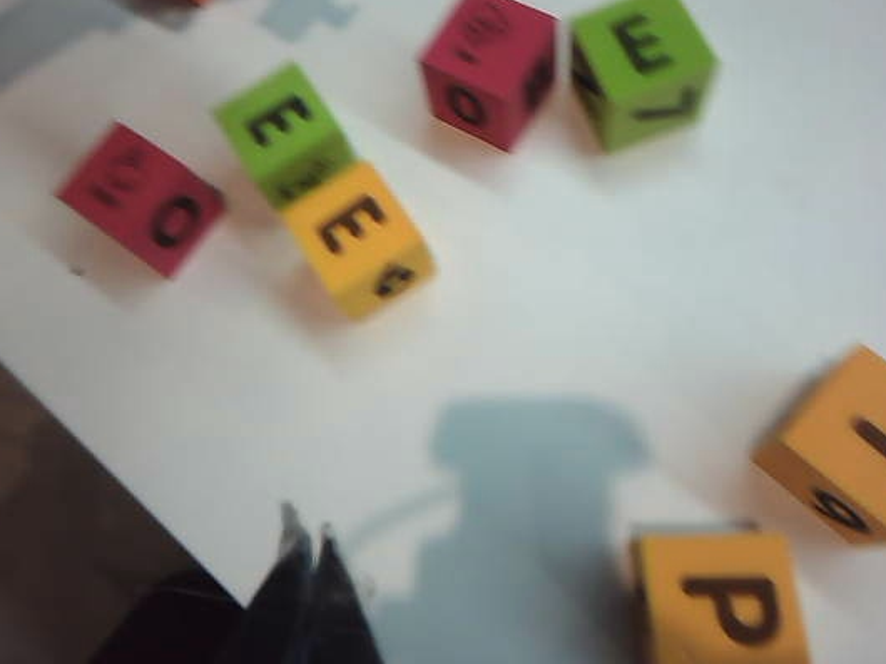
1. fingertips to the yellow cube located at 353,229, forward component along the approach axis only? A rough figure will do. Reply in plain English.
Approximately 24 centimeters.
2. fingertips to the lime-green block located at 280,127, forward component along the approach axis only? A rough figure will do. Reply in plain English.
Approximately 29 centimeters.
3. fingertips to the red block located at 131,188, forward component along the approach axis only? A rough figure will do. Reply in plain English.
Approximately 28 centimeters.
4. Tell me the sideways offset of the red block located at 131,188 relative to the end effector. A rough figure will do. Reply in plain English.
It's 12 centimeters left.
5. Give the horizontal offset in the image from the fingertips to the lime-green block located at 280,127. A rough figure will do. Reply in plain English.
5 centimeters left, roughly.
